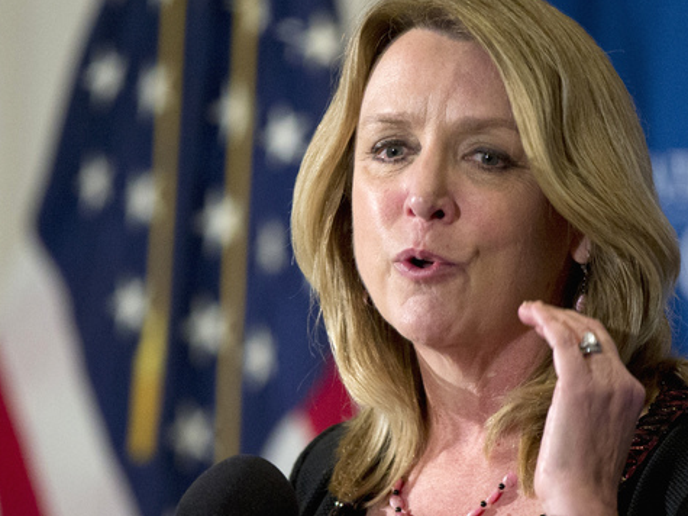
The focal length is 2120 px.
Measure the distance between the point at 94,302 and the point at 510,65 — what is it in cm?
437

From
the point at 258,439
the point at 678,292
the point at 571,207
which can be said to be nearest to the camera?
the point at 571,207

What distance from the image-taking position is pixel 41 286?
24.2ft

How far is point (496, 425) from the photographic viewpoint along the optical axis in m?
3.17

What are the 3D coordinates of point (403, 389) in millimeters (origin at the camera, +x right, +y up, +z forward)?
(103, -227, 3668)

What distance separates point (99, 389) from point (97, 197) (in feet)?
2.22

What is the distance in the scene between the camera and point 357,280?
153 inches

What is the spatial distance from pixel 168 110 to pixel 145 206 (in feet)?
1.13

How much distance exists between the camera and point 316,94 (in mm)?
6860

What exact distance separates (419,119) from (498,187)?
18cm

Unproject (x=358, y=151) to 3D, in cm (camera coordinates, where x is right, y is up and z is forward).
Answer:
(2, 17, 345)

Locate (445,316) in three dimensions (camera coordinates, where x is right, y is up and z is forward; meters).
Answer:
(0.15, -0.09, 3.07)

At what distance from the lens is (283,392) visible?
684 centimetres

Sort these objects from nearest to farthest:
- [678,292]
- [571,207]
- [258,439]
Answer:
[571,207], [678,292], [258,439]

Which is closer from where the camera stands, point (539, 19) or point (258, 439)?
point (539, 19)

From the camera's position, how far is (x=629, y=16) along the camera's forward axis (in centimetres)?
591

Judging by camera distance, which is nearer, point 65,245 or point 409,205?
point 409,205

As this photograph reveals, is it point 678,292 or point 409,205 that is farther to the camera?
point 678,292

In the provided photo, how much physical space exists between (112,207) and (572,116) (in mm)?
4389

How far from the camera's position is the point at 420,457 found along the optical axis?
355cm

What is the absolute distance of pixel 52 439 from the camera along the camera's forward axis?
7277mm

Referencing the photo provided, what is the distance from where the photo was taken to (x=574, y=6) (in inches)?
237

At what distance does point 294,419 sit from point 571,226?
359 cm
